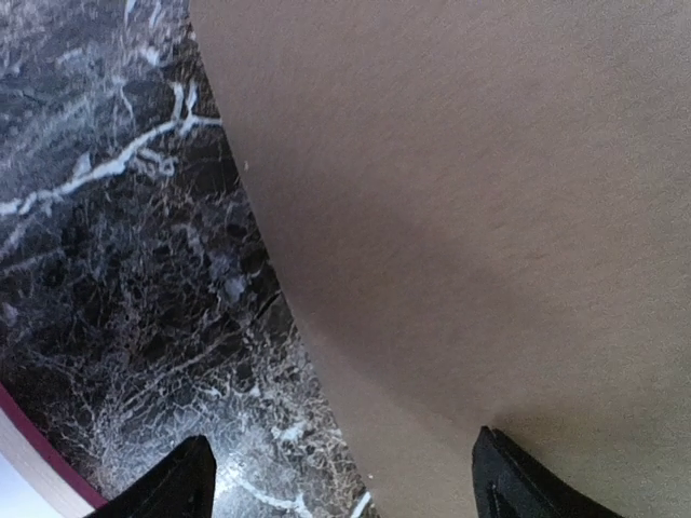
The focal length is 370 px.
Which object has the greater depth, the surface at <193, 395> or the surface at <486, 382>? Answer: the surface at <193, 395>
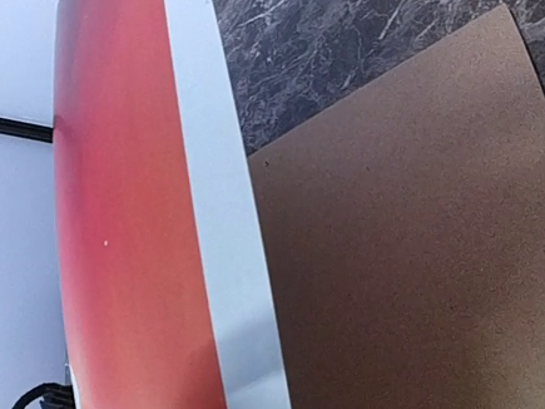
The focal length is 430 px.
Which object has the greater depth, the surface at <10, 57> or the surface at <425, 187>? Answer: the surface at <10, 57>
